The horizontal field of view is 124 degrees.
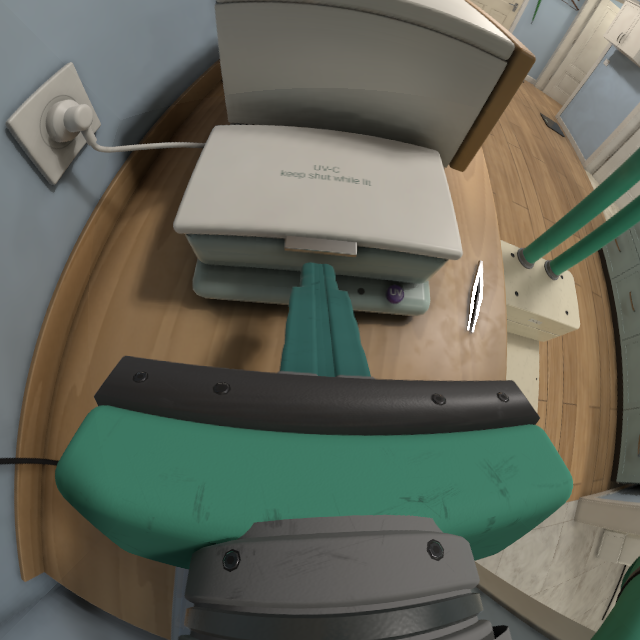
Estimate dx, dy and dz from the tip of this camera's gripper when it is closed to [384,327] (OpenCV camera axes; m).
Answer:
(0.063, 0.036, 0.067)

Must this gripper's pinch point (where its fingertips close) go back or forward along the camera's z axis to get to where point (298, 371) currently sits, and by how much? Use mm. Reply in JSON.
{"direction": "back", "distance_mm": 109}

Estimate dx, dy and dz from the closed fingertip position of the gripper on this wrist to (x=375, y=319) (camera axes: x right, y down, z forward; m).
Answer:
(0.055, 0.028, 0.069)

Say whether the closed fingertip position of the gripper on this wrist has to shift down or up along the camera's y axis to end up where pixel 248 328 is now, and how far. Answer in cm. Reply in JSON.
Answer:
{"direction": "down", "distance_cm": 3.6}

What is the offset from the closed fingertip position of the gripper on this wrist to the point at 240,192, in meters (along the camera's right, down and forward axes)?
(-0.056, -0.066, -0.007)

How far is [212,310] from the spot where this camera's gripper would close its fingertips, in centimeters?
11.4

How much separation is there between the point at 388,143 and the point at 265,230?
0.147m

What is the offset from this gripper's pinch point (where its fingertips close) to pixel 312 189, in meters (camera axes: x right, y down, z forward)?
(-0.003, -0.069, -0.001)

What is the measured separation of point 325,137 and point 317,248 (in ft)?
0.384

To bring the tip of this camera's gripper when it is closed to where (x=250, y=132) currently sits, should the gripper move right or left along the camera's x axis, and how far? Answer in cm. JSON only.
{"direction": "left", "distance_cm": 5.9}

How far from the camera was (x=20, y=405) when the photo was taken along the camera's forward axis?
171mm

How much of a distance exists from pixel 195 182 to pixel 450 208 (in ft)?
0.676

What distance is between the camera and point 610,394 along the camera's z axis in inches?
46.19

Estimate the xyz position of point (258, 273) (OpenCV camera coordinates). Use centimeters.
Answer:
(-5.2, -3.9, 24.5)

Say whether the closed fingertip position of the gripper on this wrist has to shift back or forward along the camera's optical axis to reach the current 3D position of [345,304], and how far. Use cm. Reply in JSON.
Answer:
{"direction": "back", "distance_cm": 6.0}

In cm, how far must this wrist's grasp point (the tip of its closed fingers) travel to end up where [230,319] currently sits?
10.0

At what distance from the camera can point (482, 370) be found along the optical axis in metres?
0.270

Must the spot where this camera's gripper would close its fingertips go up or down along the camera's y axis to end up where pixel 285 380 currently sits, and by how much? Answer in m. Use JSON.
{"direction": "down", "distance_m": 0.045}

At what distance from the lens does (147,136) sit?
0.910 feet

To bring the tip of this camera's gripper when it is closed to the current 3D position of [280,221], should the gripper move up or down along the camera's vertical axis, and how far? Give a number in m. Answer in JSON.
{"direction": "up", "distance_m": 0.039}
